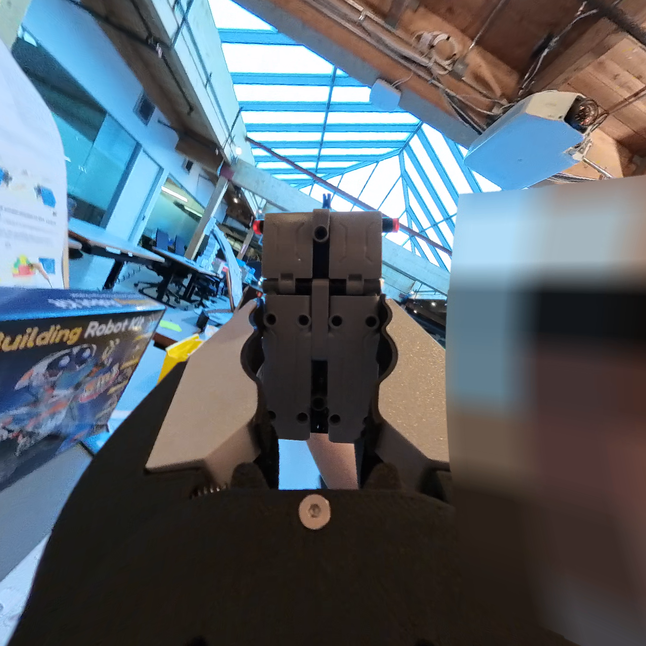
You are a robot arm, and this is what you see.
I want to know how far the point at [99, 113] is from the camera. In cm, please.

In camera coordinates, the point at [99, 113] has a depth of 437.9 cm.

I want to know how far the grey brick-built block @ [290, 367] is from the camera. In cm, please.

In camera coordinates, the grey brick-built block @ [290, 367] has a depth of 13.4 cm.

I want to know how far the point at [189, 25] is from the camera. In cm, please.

In camera coordinates, the point at [189, 25] has a depth of 343.8 cm.

